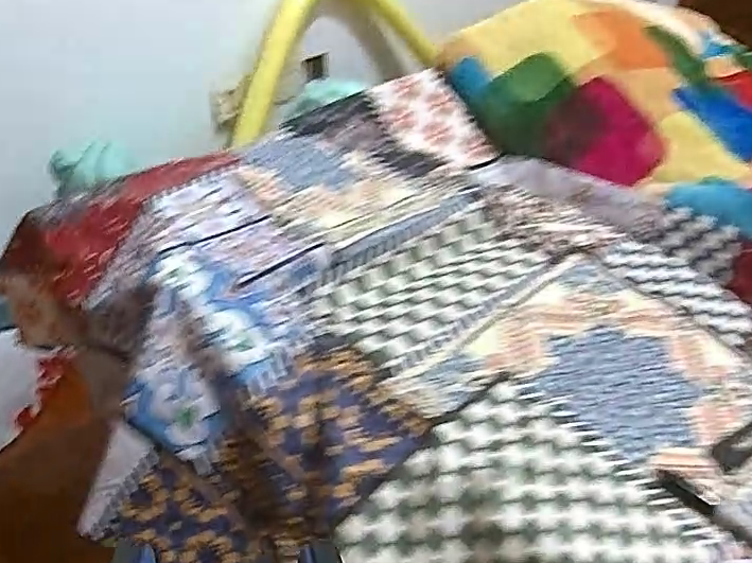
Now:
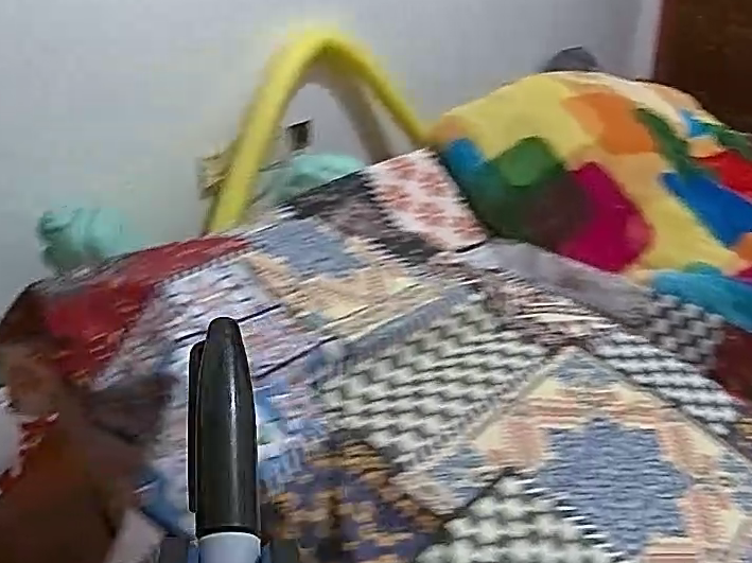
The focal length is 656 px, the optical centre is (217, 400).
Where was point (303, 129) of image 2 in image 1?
[318, 63]
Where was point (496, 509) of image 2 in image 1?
[489, 414]
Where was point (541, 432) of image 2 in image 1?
[540, 337]
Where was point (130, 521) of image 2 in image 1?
[118, 435]
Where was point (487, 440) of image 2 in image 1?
[483, 345]
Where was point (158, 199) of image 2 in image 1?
[172, 135]
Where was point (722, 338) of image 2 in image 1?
[739, 251]
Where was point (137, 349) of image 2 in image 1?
[125, 264]
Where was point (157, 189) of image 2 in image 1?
[170, 124]
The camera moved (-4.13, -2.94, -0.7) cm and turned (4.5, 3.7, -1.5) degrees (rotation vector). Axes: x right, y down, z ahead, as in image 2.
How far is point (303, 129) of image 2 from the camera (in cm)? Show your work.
In image 1: (318, 63)
Lens distortion: too large to triangulate
Depth ≈ 144.8 cm
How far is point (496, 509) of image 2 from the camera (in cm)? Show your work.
In image 1: (489, 414)
Lens distortion: too large to triangulate
Depth ≈ 41.4 cm
